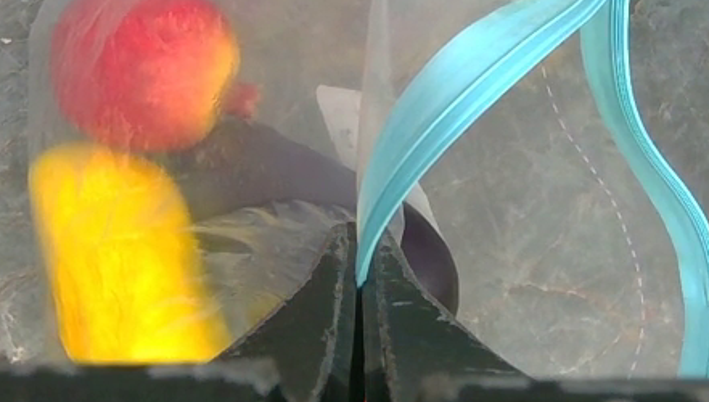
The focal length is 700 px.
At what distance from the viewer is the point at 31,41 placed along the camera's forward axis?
308 mm

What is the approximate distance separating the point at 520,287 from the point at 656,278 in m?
0.093

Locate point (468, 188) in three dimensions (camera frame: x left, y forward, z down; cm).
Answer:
(-6.1, 37.1, -0.7)

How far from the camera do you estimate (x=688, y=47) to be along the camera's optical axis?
43.6cm

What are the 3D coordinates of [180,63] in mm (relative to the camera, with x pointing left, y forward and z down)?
(75, 297, -59)

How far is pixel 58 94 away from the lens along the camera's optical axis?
0.309m

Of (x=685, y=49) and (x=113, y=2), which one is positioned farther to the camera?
(x=685, y=49)

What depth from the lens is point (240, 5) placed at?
336mm

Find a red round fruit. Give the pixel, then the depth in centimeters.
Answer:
[145, 65], 29.6 centimeters

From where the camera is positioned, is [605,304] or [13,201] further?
[605,304]

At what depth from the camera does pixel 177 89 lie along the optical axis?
29.6 cm

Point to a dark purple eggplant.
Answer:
(256, 169)

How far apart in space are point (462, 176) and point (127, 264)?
182 millimetres

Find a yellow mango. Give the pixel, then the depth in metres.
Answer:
(116, 258), 0.268 metres

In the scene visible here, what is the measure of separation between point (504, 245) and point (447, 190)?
43 mm

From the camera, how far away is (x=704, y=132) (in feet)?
1.418

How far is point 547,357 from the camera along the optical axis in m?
0.373

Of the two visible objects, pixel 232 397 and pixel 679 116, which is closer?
pixel 232 397

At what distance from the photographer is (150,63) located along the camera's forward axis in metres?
0.296

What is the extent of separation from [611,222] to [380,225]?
12.11 inches
